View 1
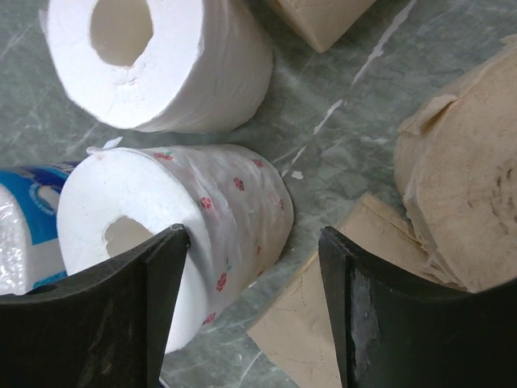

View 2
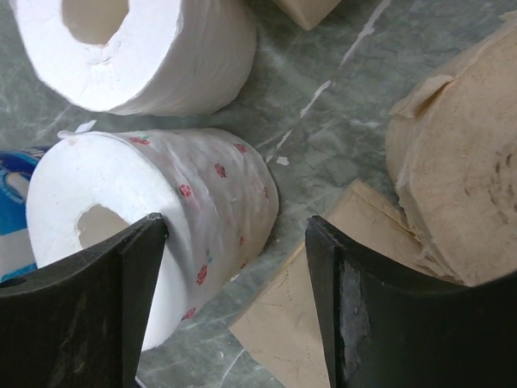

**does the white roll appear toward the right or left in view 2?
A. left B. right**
A

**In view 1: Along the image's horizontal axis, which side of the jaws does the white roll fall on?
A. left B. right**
A

